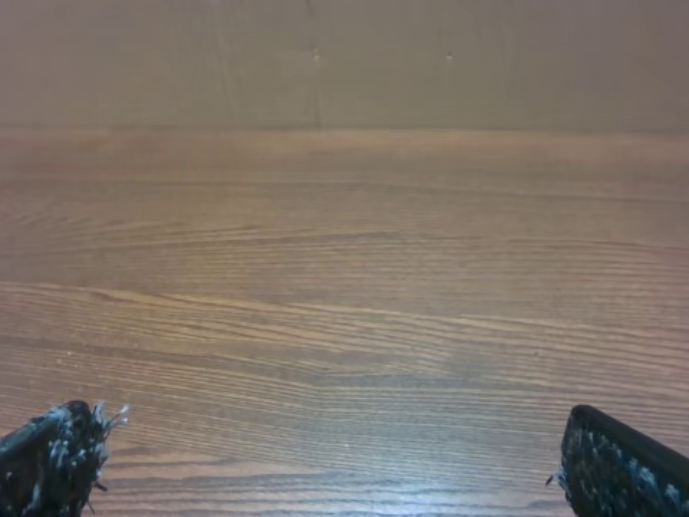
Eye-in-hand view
Input: What depth would a depth sensor at the camera report for the spot at (91, 102), in metres?
Output: Roughly 0.788 metres.
Input: What depth would a depth sensor at the camera report for the spot at (204, 257), in metres?
Output: Roughly 0.541 metres.
Input: What depth would a depth sensor at the camera report for the spot at (266, 405), in metres?
Output: Roughly 0.397 metres.
Input: What depth would a depth sensor at the camera report for the spot at (167, 434), in metres?
Output: Roughly 0.383 metres.
Input: What depth would a depth sensor at the camera report for the spot at (333, 81), in metres?
Output: Roughly 0.704 metres.
Input: What depth would a depth sensor at the camera report for the spot at (261, 303), in metres?
Output: Roughly 0.482 metres.
Input: depth from camera for the spot at (662, 405)
[metres]
Output: Roughly 0.375 metres.
